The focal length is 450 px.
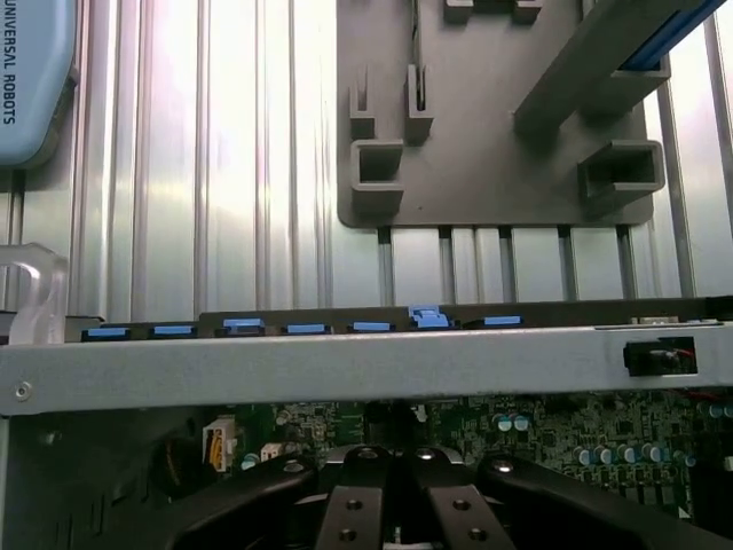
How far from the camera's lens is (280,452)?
0.810 feet

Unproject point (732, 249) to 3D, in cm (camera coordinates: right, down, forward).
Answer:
(24.5, -2.1, 29.8)

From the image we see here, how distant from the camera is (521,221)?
0.29 meters

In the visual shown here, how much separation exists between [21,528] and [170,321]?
0.16 meters

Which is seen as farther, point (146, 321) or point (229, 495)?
point (146, 321)

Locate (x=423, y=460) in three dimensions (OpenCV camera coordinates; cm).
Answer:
(1.4, 4.4, 11.0)

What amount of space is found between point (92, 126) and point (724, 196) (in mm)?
428

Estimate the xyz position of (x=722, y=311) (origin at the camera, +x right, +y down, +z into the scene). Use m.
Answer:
(0.211, 0.018, 0.264)

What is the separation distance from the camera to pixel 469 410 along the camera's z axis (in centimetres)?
26.1

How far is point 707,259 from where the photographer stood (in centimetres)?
29.6

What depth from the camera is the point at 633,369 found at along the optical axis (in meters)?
0.12

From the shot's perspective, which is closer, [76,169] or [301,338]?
[301,338]

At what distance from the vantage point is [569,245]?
0.30m

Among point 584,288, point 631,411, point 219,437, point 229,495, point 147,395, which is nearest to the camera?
point 229,495

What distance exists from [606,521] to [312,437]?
197mm

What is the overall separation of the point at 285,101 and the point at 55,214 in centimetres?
16.6

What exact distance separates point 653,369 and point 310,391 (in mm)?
89

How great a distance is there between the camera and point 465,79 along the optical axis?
0.30m

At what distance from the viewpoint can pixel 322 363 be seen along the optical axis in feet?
0.38

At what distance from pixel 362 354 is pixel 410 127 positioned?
0.20 meters

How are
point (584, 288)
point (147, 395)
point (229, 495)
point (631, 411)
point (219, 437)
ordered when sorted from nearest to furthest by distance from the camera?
1. point (229, 495)
2. point (147, 395)
3. point (219, 437)
4. point (631, 411)
5. point (584, 288)

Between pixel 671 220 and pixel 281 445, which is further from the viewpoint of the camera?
pixel 671 220

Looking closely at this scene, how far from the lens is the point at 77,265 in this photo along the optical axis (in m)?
0.28
